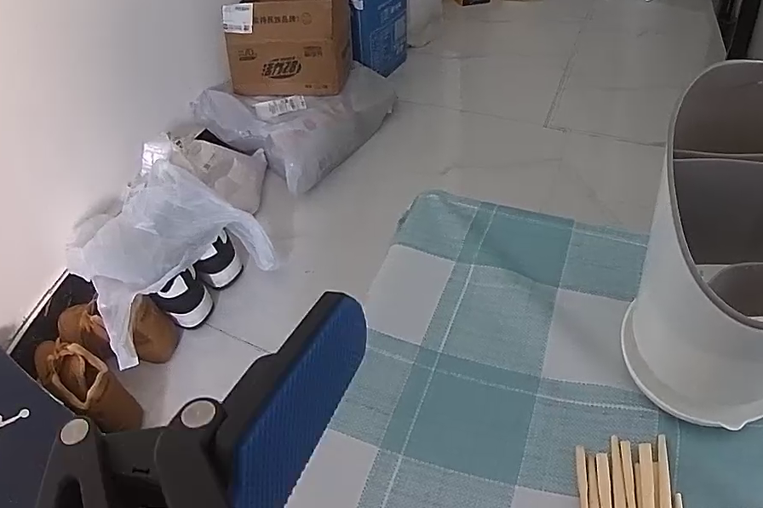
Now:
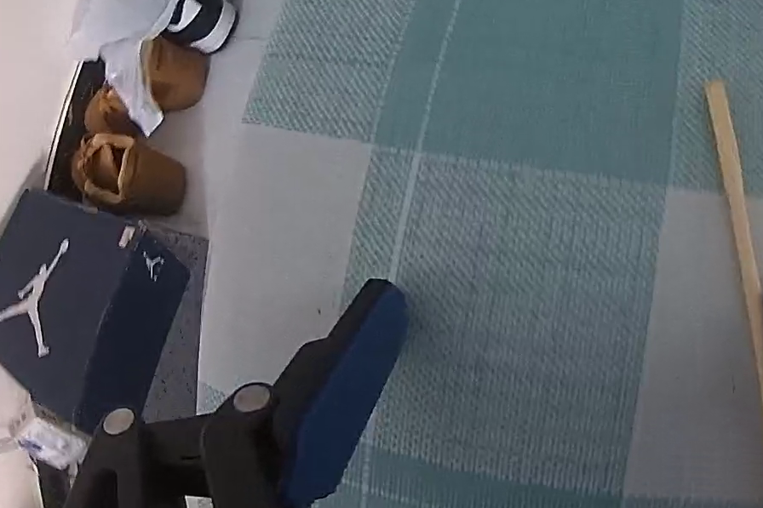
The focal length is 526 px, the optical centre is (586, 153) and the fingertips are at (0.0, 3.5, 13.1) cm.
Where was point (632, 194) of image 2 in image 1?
[499, 487]
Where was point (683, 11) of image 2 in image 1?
[533, 409]
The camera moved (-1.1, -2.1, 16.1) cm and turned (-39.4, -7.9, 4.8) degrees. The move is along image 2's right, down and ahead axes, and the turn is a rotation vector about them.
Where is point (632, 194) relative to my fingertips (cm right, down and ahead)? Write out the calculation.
In image 1: (499, 487)
Lens distortion: too large to triangulate
Depth by eye ≈ 12.3 cm
Right of the camera = (x - centre x) * depth / focal length = (632 - 586) * 12.3 / 526 = 1.1 cm
Down from the camera = (y - centre y) * depth / focal length = (194 - 153) * 12.3 / 526 = 1.0 cm
Offset = (right, down, depth) - fingertips = (1.1, 1.0, 12.3) - (0.0, 3.5, 13.1) = (1.1, -2.5, -0.8) cm
If I closed now, would that point be between the fingertips? no
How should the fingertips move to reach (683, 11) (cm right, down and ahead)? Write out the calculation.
In image 1: (533, 409)
Lens distortion: too large to triangulate
Depth by eye ≈ 13.6 cm
Right of the camera ≈ 2.6 cm
Down from the camera ≈ -3.8 cm
Offset = (right, down, depth) - fingertips = (2.6, -3.8, 13.6) - (0.0, 3.5, 13.1) = (2.6, -7.3, 0.5) cm
If I closed now, would that point be between the fingertips? no
